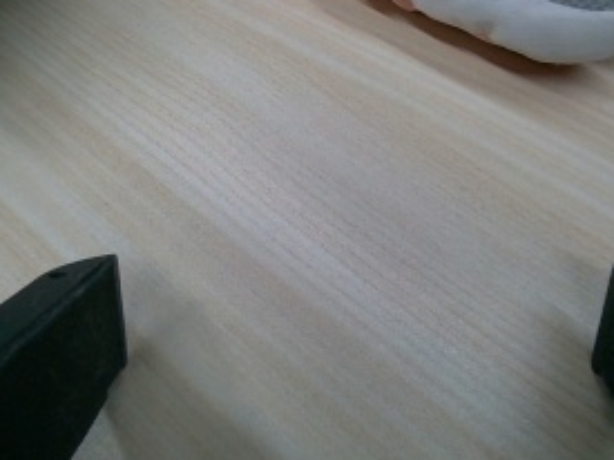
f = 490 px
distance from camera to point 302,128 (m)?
0.125 m
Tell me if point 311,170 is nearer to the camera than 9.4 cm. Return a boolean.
False
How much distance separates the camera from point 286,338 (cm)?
10.0 cm
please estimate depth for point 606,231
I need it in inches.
4.4 in
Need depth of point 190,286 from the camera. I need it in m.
0.106 m
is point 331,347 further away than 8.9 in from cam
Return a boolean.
False
